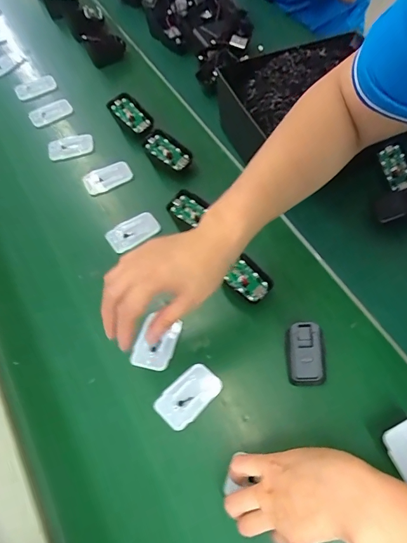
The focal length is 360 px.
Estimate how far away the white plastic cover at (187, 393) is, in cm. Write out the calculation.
Edge pixels: (163, 420), (212, 372)
Actual size ≈ 7.6 cm
Size in pixels = √((212 - 163)² + (420 - 372)²) = 69 px
Depth = focal length · actual size / size in pixels = 360 · 7.6 / 69 = 39.7 cm
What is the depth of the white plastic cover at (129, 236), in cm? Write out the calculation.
Edge pixels: (110, 245), (156, 219)
Actual size ≈ 7.4 cm
Size in pixels = √((156 - 110)² + (245 - 219)²) = 53 px
Depth = focal length · actual size / size in pixels = 360 · 7.4 / 53 = 50.3 cm
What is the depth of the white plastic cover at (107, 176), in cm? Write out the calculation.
Edge pixels: (85, 187), (131, 171)
Actual size ≈ 7.5 cm
Size in pixels = √((131 - 85)² + (187 - 171)²) = 49 px
Depth = focal length · actual size / size in pixels = 360 · 7.5 / 49 = 55.1 cm
